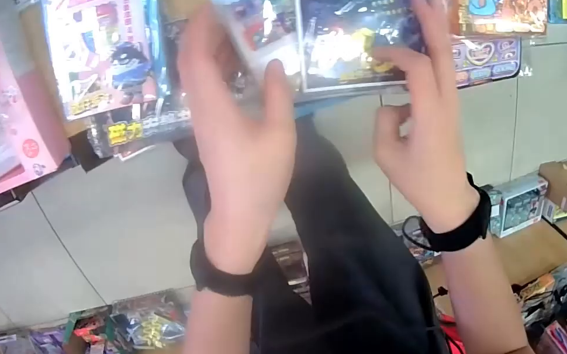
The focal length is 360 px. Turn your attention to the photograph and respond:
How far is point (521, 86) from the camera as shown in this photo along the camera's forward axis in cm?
118.0

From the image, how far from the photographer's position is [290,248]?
1.237 meters

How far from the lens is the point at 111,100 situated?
9.90 inches

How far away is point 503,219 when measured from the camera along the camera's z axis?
138.2 centimetres

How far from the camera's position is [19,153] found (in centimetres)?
23.4

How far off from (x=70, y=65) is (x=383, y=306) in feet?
1.497

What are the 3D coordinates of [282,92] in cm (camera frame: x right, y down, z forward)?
(-0.1, -5.2, 22.1)

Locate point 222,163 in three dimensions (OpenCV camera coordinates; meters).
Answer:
(-0.037, -0.008, 0.216)

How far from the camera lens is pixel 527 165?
138.6 centimetres

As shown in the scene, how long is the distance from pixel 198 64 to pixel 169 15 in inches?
3.20

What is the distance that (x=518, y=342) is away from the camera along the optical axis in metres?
0.267

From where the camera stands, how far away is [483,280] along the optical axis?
280 mm

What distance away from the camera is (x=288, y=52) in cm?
24.0

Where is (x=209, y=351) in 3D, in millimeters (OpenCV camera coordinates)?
(-63, 142, 268)
